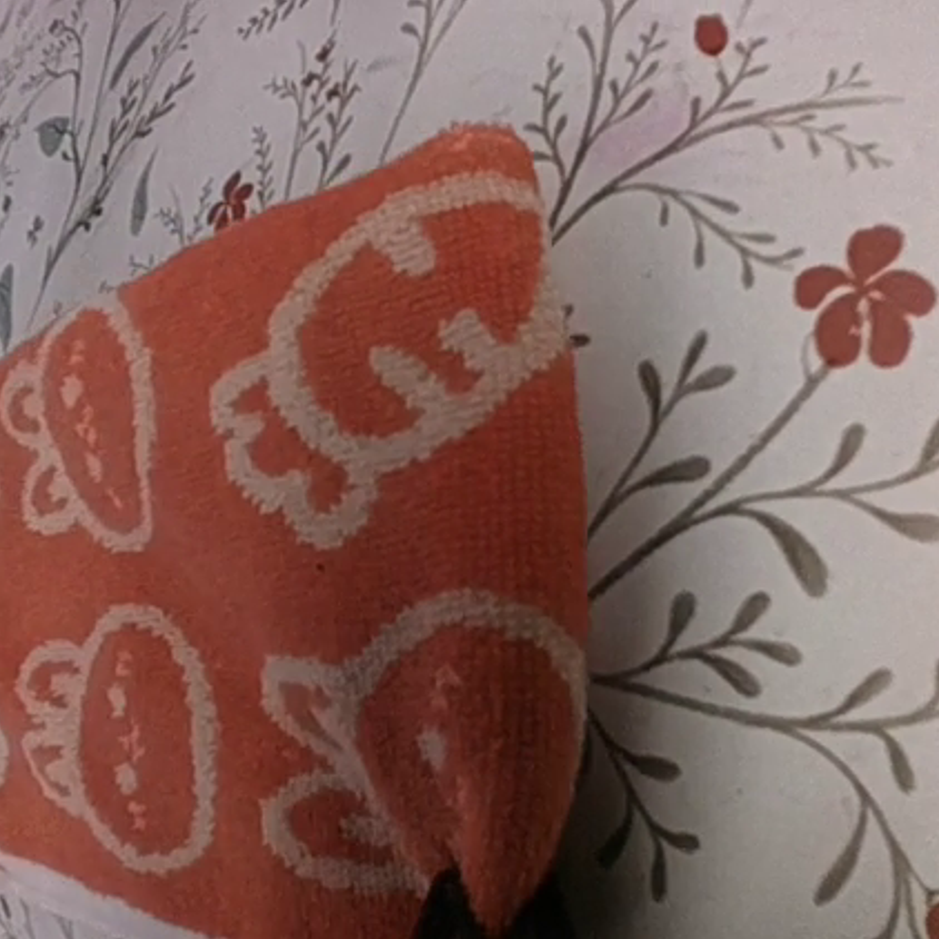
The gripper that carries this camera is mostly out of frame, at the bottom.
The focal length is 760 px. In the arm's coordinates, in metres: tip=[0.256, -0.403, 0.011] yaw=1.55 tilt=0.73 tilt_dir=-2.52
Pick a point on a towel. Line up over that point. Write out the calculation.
Towel: pixel (223, 592)
Going straight down, the gripper lands at: (516, 884)
Offset right in the picture ~ -0.043 m
Offset up in the picture ~ 0.042 m
Picture right, in the arm's axes = (cos(yaw), sin(yaw)) = (cos(1.55), sin(1.55)) = (0.021, 1.000)
Picture up, in the arm's axes = (-sin(yaw), cos(yaw)) = (-1.000, 0.021)
Move = offset right * picture right + offset up * picture up = -0.043 * (0.021, 1.000) + 0.042 * (-1.000, 0.021) = (-0.043, -0.042) m
Target = tip + move = (0.256, -0.403) + (-0.043, -0.042) = (0.213, -0.445) m
Distance to move = sqrt((-0.043)**2 + (-0.042)**2) = 0.060 m
Already lined up (within 0.02 m)? 0.060 >= 0.02, so no
